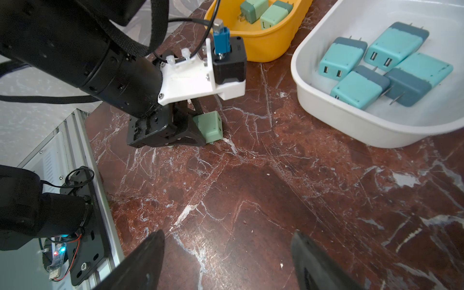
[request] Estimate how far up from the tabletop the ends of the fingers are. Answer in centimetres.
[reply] 12.4 centimeters
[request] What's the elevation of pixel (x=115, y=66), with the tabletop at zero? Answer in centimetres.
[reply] 16.4 centimeters
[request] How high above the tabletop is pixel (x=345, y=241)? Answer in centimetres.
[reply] 0.0 centimeters
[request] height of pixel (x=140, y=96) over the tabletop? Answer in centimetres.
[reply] 13.4 centimeters
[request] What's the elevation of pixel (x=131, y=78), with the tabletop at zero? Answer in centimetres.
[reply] 15.0 centimeters
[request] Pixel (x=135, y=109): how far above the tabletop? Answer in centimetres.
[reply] 12.7 centimeters
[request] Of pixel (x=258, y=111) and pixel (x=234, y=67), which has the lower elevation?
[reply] Pixel (x=258, y=111)
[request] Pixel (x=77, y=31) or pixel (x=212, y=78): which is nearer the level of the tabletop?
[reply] Pixel (x=212, y=78)
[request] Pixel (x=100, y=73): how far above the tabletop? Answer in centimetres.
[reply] 16.8 centimeters
